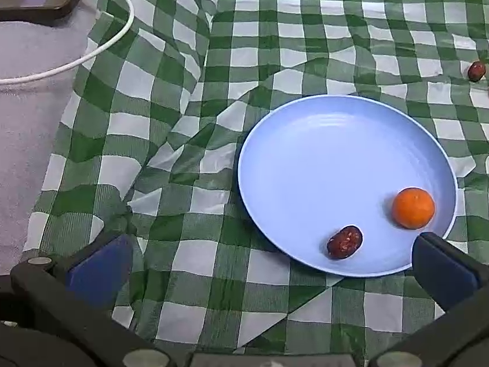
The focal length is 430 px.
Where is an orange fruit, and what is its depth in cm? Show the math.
Location: (415, 208)
Edge pixels: (398, 223), (428, 193)
Span in pixels = sqrt((428 - 398)^2 + (223 - 193)^2) = 42 px
Real span ≈ 3.6 cm
Depth = focal length * real span / span in pixels = 430 * 3.6 / 42 = 36.9 cm
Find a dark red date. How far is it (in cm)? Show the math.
Location: (344, 244)
Edge pixels: (329, 255), (360, 230)
Span in pixels = sqrt((360 - 329)^2 + (255 - 230)^2) = 40 px
Real span ≈ 3.2 cm
Depth = focal length * real span / span in pixels = 430 * 3.2 / 40 = 34.4 cm
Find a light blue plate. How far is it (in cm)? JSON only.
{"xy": [324, 163], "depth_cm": 39.9}
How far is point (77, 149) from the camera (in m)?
0.282
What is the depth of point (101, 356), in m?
0.058
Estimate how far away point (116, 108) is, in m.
0.333
